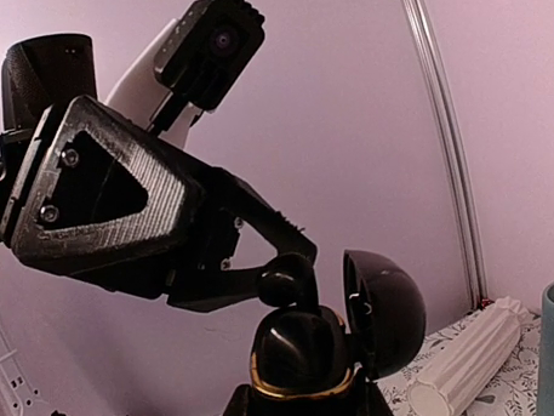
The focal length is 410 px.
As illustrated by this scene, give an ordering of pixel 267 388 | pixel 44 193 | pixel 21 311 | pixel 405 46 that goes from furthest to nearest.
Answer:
pixel 405 46 > pixel 21 311 > pixel 44 193 > pixel 267 388

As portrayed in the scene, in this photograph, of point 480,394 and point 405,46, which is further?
point 405,46

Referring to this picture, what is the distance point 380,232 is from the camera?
733mm

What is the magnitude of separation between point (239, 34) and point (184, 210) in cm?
11.0

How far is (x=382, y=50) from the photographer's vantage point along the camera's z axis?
70.1 centimetres

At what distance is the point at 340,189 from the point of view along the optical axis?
711 millimetres

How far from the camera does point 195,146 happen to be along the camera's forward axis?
0.656m

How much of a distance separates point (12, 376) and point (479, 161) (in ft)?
2.630

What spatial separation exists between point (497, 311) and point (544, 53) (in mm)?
385

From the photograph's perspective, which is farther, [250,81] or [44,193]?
[250,81]

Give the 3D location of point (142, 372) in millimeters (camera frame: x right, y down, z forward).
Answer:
(-242, 295, 676)

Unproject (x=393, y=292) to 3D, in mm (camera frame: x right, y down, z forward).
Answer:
(27, 20, 93)

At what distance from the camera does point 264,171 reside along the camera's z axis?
68.2 centimetres

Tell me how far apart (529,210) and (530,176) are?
0.198 ft

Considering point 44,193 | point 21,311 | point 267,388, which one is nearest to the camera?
point 267,388

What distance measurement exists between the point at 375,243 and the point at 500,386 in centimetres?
33.8

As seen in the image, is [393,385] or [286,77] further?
[286,77]

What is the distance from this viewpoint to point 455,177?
0.741m

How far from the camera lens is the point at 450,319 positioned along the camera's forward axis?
2.569 ft

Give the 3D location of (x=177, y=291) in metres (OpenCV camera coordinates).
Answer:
(-0.043, 0.036, 0.174)

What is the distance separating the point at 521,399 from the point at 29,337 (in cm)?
78.8

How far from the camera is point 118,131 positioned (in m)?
0.126

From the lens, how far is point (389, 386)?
587 mm
